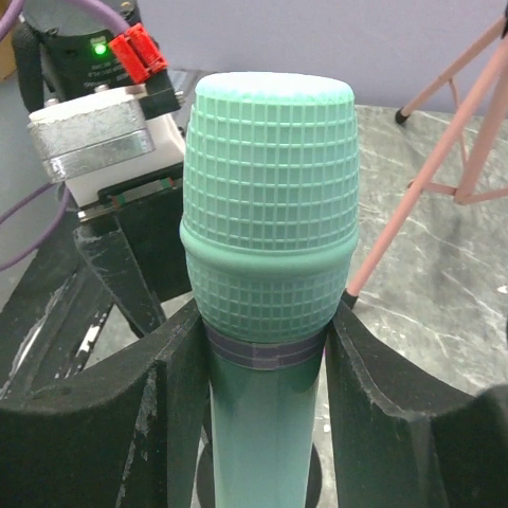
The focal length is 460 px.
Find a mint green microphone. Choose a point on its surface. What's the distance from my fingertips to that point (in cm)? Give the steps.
Where the fingertips would meet: at (267, 309), depth ≈ 14.9 cm
Mint green microphone: at (269, 224), depth ≈ 9.7 cm
Forward = object depth − fingertip depth = 9.7 − 14.9 = -5.2 cm
Right of the fingertips ≈ 0.2 cm
Down from the fingertips ≈ -2.4 cm
Straight-line distance = √(forward² + right² + down²) = √((-5.2)² + 0.2² + (-2.4)²) = 5.7 cm
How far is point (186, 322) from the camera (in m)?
0.119
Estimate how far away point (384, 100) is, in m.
0.767
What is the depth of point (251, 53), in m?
0.756
